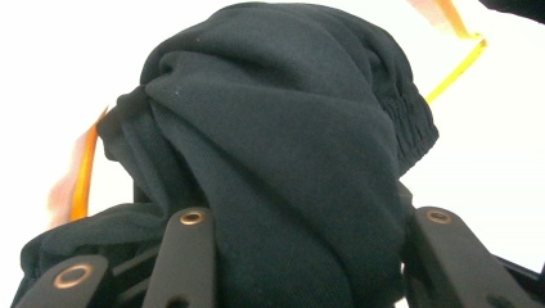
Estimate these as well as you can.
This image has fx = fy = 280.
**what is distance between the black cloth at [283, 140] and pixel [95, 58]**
6.5 inches

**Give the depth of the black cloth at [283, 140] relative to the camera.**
2.7 inches

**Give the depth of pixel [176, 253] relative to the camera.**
2.5 inches

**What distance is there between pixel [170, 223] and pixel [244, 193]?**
0.9 inches

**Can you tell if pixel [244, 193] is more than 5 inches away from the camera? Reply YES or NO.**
NO

